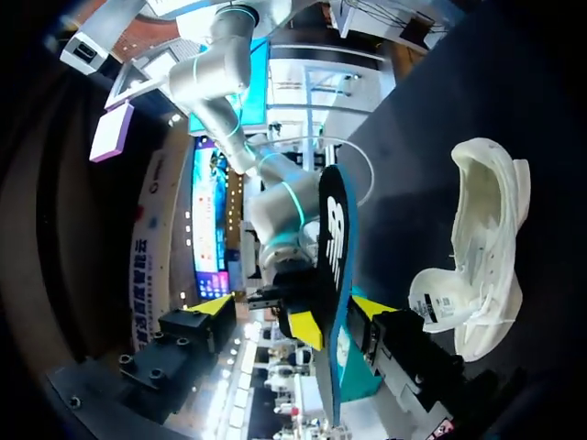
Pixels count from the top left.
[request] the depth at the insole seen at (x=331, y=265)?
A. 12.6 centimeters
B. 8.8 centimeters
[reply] A. 12.6 centimeters
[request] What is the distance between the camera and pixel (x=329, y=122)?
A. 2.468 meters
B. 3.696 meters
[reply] B. 3.696 meters
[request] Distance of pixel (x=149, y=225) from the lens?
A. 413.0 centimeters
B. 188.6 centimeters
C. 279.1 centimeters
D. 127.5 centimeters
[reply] A. 413.0 centimeters
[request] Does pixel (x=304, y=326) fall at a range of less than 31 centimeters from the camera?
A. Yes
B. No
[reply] A. Yes
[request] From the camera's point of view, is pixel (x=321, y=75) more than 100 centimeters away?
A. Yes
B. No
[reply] A. Yes
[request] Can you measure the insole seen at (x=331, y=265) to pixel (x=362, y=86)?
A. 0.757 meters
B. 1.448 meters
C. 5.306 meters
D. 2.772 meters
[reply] D. 2.772 meters
